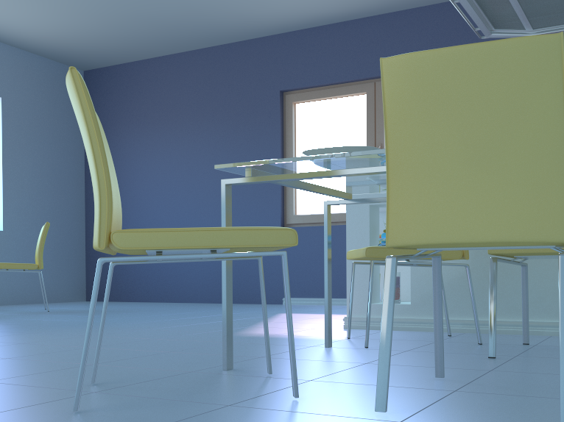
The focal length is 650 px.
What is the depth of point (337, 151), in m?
1.811
